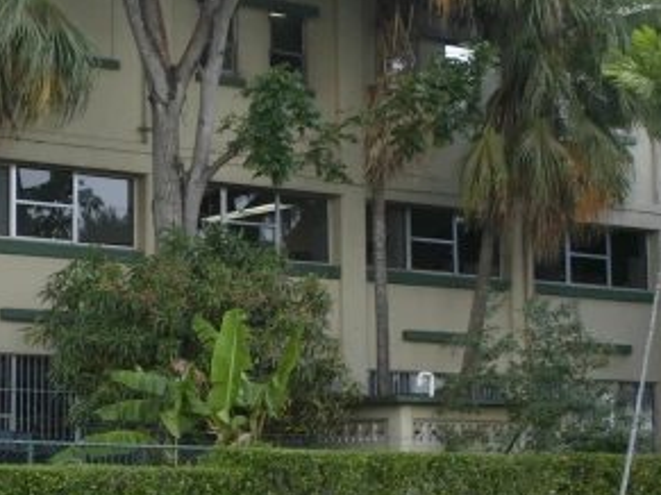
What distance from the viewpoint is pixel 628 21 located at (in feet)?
89.1

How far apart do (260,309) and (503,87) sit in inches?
249

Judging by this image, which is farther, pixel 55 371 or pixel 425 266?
pixel 425 266

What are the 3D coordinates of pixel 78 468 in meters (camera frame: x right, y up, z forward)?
(-2.28, -2.00, 16.57)

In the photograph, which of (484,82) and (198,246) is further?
(484,82)

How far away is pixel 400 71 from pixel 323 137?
191cm

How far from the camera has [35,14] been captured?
2238cm

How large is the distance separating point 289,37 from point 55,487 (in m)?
12.6

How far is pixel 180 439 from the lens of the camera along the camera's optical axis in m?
20.9

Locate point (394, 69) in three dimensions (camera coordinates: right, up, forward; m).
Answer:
(0.92, 2.58, 26.68)

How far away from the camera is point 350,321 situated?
90.0ft

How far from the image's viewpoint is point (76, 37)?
22867 mm

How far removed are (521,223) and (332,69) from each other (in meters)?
3.64

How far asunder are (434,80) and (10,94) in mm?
6080

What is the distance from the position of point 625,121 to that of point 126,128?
24.6 feet

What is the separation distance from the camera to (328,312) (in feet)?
80.0

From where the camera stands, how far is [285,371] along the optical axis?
68.3 ft

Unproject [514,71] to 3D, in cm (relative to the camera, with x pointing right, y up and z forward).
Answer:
(265, 255, 2680)

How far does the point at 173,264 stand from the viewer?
22.4 meters

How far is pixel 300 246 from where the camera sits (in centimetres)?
2749

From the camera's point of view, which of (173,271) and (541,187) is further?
(541,187)
